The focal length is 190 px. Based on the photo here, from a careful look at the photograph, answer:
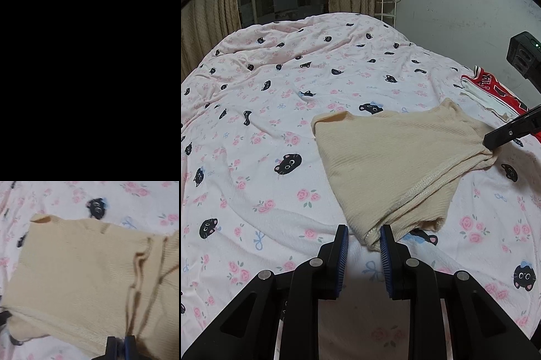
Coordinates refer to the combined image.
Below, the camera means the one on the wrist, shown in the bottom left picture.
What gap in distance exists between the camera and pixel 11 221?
358 millimetres

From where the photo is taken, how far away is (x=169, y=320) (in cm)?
12.3

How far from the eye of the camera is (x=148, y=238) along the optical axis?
15.3 cm

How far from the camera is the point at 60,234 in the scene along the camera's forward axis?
8.44 inches

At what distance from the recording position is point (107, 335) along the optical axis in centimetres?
14.1

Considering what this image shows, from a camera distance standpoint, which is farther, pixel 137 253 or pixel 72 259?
pixel 72 259

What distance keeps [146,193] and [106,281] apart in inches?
4.46

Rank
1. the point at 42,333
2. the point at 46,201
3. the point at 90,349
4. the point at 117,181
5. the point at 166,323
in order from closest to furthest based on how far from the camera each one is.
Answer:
the point at 166,323 < the point at 90,349 < the point at 42,333 < the point at 117,181 < the point at 46,201

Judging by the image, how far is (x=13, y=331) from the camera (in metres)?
0.192

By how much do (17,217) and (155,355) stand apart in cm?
34.5

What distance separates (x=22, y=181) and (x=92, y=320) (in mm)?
440

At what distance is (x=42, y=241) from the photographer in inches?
8.89

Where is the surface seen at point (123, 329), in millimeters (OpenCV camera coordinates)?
(25, 45, 135)

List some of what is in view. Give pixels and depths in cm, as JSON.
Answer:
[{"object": "beige garment", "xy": [95, 277], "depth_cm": 16.6}]

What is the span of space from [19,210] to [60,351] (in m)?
0.307

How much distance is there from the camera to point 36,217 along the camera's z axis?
0.794ft

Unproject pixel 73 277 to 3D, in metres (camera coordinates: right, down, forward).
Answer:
(-0.016, 0.007, 0.181)

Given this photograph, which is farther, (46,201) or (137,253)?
(46,201)
